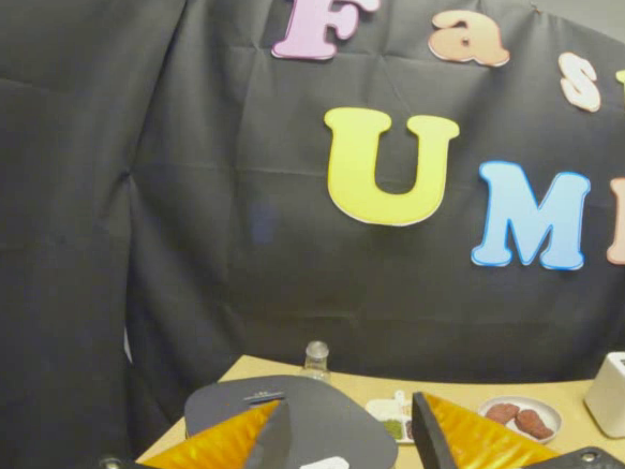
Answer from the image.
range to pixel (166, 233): 94.4 cm
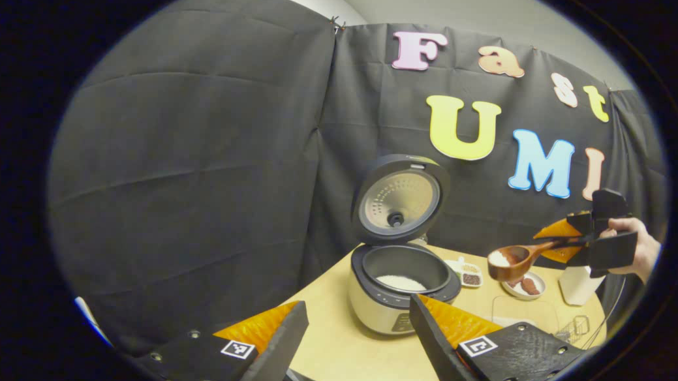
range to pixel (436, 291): 34.8 cm
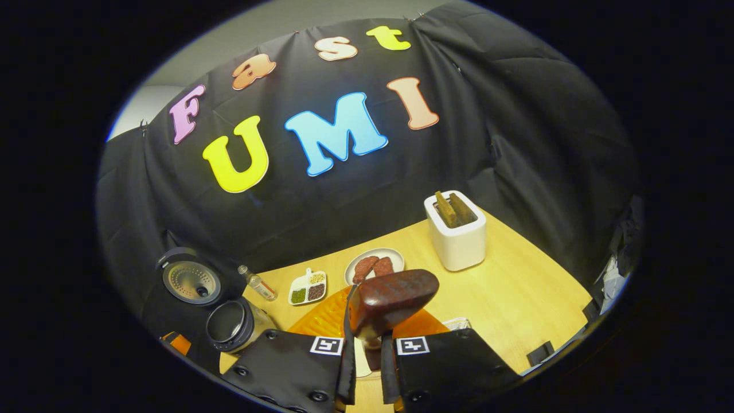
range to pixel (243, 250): 77.0 cm
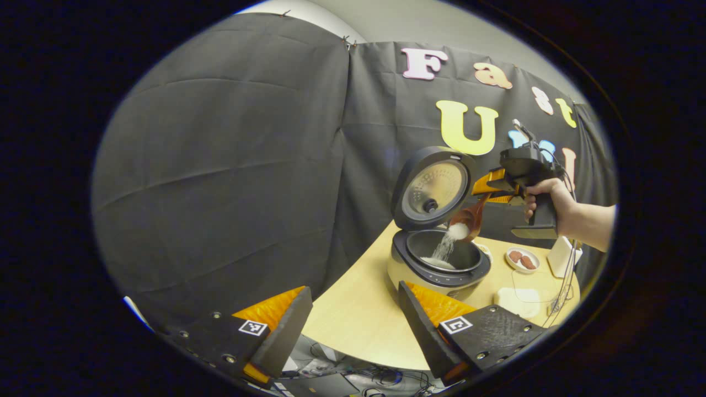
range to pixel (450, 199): 49.1 cm
